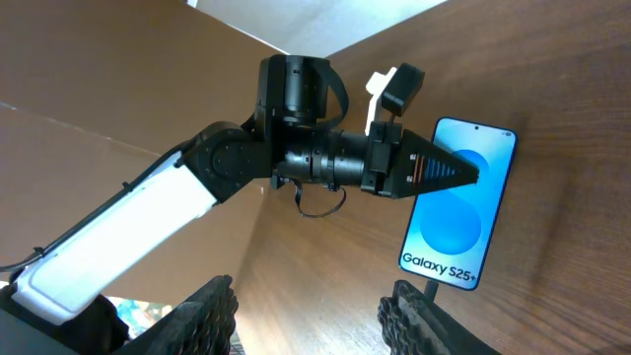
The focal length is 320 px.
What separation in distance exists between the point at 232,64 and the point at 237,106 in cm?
11.7

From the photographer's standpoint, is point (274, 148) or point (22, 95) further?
point (22, 95)

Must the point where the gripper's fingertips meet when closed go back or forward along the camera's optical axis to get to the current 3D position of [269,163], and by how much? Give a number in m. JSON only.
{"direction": "forward", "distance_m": 0.218}

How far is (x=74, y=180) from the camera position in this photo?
0.774m

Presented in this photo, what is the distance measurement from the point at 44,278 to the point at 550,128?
494 mm

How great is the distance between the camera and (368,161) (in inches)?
11.58

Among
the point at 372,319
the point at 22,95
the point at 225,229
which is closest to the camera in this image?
the point at 372,319

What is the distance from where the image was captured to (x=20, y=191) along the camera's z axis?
733 millimetres

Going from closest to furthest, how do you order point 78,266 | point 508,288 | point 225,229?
1. point 78,266
2. point 508,288
3. point 225,229

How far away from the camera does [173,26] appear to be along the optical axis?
81.6cm

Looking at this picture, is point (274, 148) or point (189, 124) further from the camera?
point (189, 124)

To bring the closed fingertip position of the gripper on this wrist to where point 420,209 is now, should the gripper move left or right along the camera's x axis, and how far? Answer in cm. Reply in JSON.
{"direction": "right", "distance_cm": 10.7}

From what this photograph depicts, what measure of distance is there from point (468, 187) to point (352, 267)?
0.886ft

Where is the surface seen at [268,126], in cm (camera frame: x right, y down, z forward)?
(-4.3, -4.9, 31.2)

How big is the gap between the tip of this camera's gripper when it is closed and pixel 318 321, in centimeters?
50.9

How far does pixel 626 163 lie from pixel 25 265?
20.84 inches

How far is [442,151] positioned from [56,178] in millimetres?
867

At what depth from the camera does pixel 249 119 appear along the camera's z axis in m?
0.346

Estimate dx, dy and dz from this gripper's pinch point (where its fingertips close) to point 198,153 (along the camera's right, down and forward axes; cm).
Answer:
(-10.3, -5.6, 19.5)

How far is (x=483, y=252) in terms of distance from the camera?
29.4 centimetres

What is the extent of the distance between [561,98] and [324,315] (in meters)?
0.453

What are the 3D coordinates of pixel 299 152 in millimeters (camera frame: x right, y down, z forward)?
(-14, -25, 324)

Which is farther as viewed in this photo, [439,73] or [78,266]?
[439,73]

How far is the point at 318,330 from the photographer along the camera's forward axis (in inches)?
21.57

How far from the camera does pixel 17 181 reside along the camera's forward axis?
72.9cm

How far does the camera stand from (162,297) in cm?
90.6

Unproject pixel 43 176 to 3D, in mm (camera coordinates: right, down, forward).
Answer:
(-635, -2, 748)
